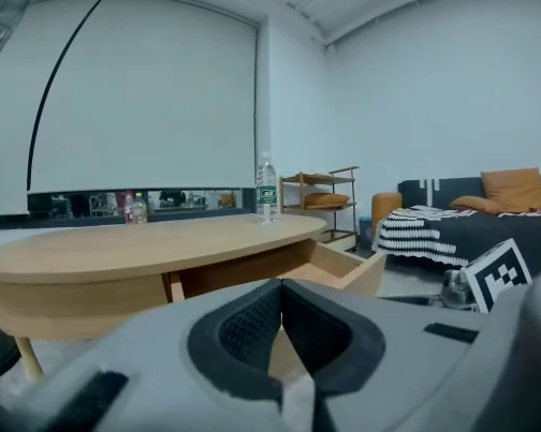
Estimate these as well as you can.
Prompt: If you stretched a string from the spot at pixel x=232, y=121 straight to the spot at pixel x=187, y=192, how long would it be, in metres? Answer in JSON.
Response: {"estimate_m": 0.722}

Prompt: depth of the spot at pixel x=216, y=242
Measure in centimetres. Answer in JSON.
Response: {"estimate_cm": 32.1}

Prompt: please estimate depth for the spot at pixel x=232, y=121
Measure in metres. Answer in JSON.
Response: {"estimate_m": 1.243}

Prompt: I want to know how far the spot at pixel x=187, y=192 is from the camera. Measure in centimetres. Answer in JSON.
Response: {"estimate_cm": 131.2}

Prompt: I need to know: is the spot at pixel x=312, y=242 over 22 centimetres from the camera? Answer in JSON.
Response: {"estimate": true}

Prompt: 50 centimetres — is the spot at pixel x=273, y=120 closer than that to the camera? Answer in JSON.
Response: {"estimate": false}

